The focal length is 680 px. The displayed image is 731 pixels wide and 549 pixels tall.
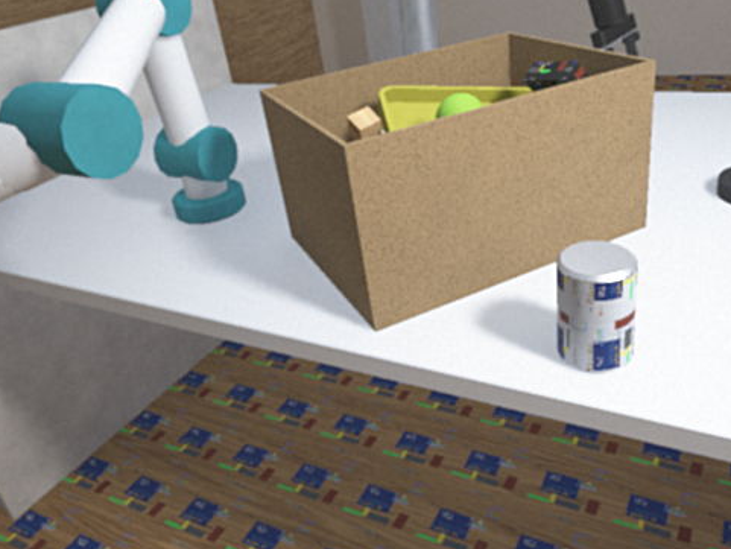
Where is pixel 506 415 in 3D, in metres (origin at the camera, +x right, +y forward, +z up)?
(0.340, 1.616, -0.339)

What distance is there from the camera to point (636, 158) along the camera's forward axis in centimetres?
81.6

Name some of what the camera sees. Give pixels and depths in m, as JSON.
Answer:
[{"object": "can", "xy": [596, 306], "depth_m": 0.601}, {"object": "cube", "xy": [363, 123], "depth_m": 0.835}]

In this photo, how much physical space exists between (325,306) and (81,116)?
34.4 centimetres

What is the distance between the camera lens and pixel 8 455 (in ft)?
5.070

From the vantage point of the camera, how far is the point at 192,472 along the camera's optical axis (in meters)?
1.624

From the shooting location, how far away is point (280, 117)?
841 mm

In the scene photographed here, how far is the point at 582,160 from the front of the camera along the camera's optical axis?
0.782m

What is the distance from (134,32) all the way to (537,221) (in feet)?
1.730

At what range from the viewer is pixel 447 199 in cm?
72.6

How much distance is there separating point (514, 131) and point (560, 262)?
0.180m

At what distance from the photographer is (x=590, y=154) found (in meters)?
0.783

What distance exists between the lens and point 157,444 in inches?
67.96

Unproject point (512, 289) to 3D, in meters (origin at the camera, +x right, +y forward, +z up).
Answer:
(0.175, 0.793, -0.018)

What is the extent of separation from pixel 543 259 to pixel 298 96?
1.293 feet
